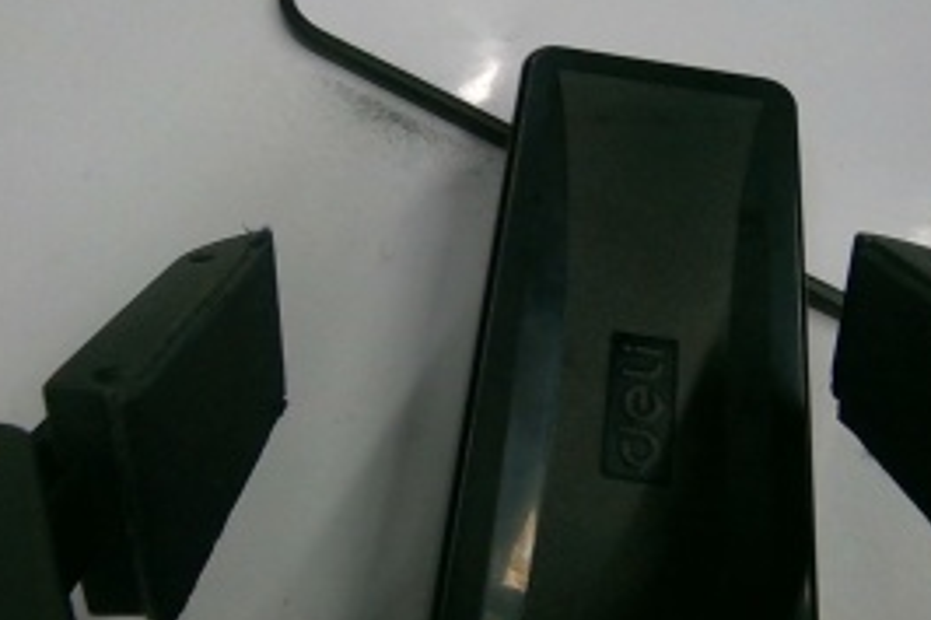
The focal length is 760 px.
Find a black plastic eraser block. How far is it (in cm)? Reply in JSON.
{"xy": [631, 527], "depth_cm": 8.7}
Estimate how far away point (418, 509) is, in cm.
12.9
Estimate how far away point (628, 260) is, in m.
0.101
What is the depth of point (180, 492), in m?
0.071
